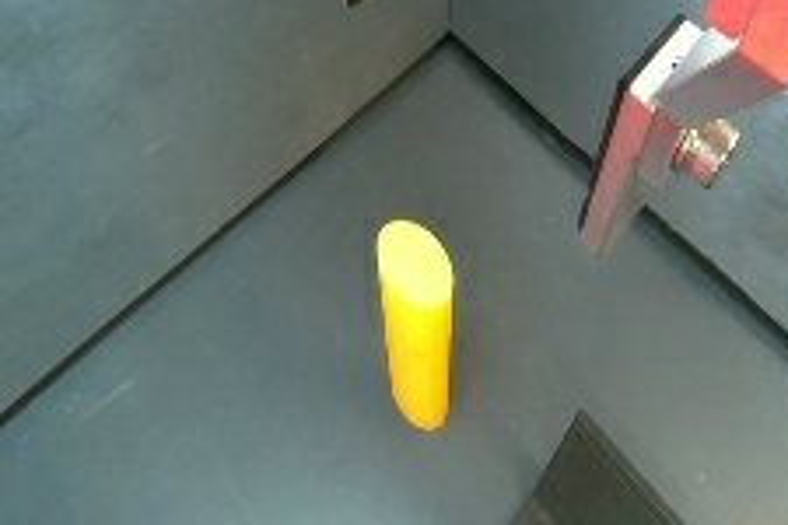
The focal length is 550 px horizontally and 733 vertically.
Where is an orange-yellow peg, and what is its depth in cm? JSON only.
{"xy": [415, 267], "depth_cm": 21.0}
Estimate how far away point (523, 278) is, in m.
0.33
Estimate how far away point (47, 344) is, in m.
0.29
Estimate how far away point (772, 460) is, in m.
0.28
